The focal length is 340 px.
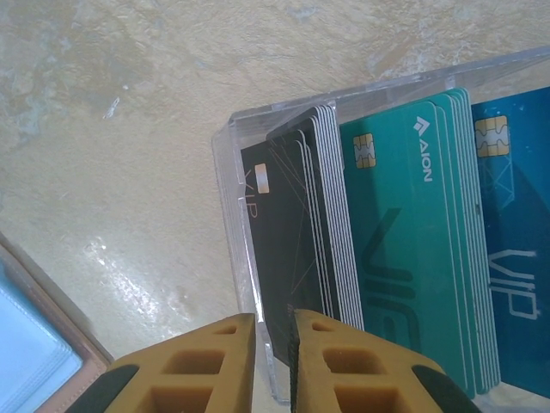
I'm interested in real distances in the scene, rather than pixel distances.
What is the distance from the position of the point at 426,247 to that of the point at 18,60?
0.199m

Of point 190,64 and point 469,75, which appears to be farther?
point 190,64

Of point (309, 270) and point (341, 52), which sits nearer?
point (309, 270)

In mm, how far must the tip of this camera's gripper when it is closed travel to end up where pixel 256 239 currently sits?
35

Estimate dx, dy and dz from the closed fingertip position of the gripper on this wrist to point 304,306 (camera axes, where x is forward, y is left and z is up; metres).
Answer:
(0.019, -0.010, 0.000)

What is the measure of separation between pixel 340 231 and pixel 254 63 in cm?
9.4

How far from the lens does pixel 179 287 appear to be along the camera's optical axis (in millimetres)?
167

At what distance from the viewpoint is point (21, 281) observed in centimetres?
16.6

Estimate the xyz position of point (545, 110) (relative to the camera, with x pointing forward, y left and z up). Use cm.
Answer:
(8.6, -7.0, 2.4)

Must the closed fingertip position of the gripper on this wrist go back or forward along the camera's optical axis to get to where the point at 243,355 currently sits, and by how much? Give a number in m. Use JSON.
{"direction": "back", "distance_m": 0.026}

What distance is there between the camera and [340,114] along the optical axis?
0.107 metres

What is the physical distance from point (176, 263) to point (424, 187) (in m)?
0.119

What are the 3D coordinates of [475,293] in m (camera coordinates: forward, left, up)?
(0.093, -0.056, -0.025)

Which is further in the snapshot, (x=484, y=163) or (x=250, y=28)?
(x=250, y=28)

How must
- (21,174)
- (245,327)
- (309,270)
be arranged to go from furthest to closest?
(21,174) > (309,270) > (245,327)

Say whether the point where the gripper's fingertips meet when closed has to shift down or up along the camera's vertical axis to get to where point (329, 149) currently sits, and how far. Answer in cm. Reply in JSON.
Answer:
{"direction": "up", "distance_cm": 5.0}

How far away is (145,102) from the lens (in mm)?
160

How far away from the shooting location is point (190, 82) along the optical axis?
0.157 meters

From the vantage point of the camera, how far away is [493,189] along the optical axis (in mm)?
98

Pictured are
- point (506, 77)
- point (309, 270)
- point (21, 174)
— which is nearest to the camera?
point (309, 270)

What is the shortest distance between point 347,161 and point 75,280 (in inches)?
5.80

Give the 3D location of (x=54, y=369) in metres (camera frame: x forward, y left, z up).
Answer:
(0.165, 0.107, -0.081)

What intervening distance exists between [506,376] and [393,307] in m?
0.038

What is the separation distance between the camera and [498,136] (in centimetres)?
9.5

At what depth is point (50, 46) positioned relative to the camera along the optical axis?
0.529 feet

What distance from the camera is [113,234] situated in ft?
0.548

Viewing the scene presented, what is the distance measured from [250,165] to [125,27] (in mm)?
99
